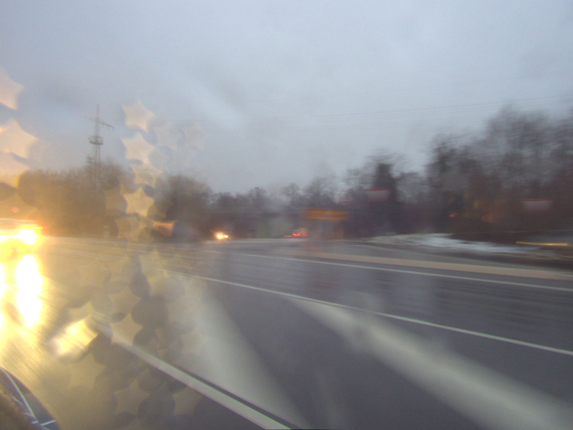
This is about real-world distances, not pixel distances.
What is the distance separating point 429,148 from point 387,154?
26.0 m

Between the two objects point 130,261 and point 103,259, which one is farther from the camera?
point 103,259

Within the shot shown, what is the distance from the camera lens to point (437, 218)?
126 feet

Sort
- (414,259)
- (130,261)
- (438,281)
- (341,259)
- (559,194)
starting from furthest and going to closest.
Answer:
(559,194) > (130,261) > (341,259) > (414,259) > (438,281)

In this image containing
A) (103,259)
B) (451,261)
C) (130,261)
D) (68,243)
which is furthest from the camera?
(68,243)

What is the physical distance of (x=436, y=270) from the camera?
391 inches

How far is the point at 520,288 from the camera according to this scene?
812 centimetres

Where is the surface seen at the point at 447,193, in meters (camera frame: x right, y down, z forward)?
(17.57, -2.27, 38.27)

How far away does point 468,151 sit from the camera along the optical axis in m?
26.0

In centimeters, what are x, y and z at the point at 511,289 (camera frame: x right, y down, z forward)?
(483, 155, 744)

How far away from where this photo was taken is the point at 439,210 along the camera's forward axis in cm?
3844

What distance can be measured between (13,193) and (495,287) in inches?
2877

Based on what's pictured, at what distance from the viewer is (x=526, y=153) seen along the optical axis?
660 inches

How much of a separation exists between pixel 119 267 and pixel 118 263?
4.00 ft

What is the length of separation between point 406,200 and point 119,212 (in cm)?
3900

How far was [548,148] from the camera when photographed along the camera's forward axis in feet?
52.9

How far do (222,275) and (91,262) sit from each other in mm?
9151

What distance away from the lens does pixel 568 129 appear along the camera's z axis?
18.5 m

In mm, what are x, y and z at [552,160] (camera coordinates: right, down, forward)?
(12397, -2469, 16114)

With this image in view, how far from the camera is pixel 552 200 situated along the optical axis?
53.1 ft

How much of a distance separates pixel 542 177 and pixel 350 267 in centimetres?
1199

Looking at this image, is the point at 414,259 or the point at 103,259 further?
the point at 103,259
